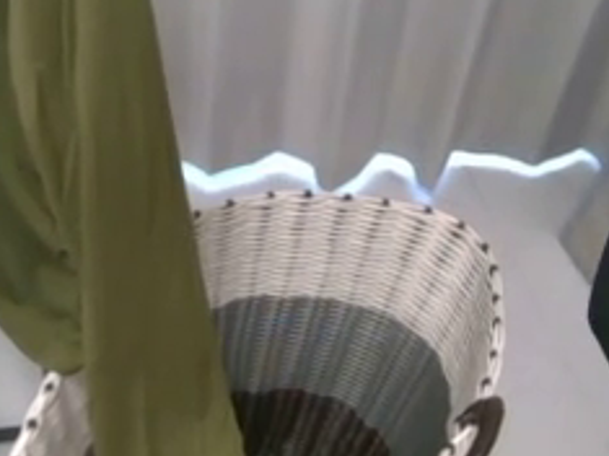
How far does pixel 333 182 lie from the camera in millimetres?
1562

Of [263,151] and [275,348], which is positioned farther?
[263,151]

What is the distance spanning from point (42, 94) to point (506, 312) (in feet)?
3.62

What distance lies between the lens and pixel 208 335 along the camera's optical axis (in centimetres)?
54.4

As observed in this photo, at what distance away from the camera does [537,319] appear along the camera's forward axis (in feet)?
4.61

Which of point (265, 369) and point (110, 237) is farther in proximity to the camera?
point (265, 369)

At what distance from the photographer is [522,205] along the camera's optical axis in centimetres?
162.6

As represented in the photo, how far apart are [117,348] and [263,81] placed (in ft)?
3.22

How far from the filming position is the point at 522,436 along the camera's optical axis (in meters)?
1.22

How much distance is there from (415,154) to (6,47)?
1.12 meters

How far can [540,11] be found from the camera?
143.4 centimetres

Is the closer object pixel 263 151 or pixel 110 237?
pixel 110 237

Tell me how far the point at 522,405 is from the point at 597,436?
11.0 centimetres

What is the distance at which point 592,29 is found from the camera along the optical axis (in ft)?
4.88

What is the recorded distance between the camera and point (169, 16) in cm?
129.5

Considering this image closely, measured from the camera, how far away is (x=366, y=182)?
5.216 feet

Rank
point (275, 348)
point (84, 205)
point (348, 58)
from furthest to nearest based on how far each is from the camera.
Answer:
point (348, 58) → point (275, 348) → point (84, 205)

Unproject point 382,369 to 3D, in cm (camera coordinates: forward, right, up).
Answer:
(97.8, 8.7, -16.4)

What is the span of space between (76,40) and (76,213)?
4.05 inches

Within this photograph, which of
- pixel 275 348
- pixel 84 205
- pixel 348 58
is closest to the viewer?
pixel 84 205

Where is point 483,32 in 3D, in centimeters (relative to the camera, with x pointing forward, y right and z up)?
(139.1, 28.0, 31.2)

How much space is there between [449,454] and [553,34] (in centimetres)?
102.1

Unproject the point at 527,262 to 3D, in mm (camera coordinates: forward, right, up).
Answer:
(1509, 383, -62)
